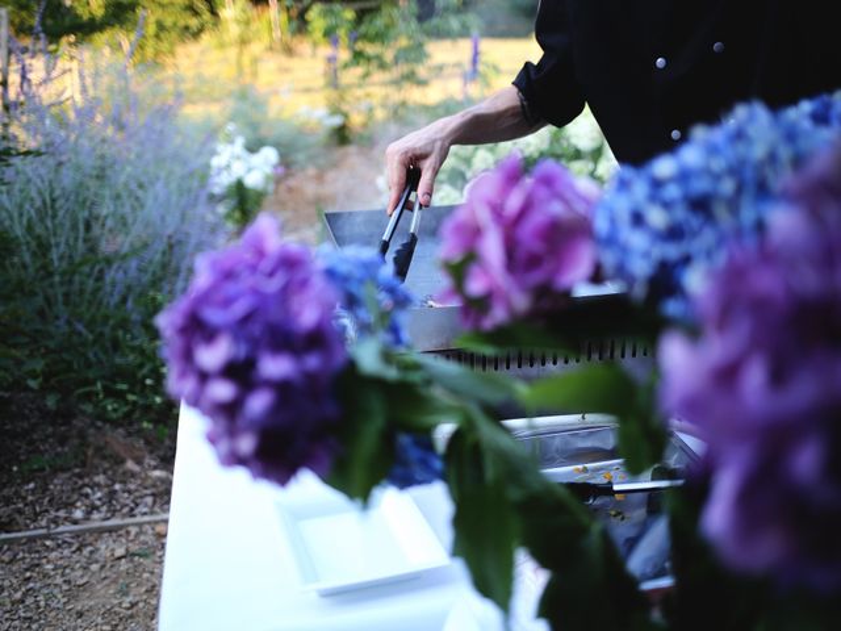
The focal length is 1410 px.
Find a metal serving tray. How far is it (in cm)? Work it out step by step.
Location: (618, 509)
Edge pixels: (556, 426), (670, 579)
Apparent size = sqrt((670 - 556)**2 + (579 - 426)**2) = 191 px
Actual size ~ 33.8 cm
Depth = focal length * actual size / apparent size = 1410 * 33.8 / 191 = 249.5 cm
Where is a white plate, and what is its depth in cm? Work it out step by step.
Location: (359, 540)
Edge pixels: (289, 537), (446, 551)
Apparent size = sqrt((446 - 289)**2 + (551 - 537)**2) = 158 px
Actual size ~ 26.7 cm
Depth = focal length * actual size / apparent size = 1410 * 26.7 / 158 = 238.3 cm
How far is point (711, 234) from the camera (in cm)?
147.6
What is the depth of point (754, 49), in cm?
297.1
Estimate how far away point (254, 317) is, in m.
1.510
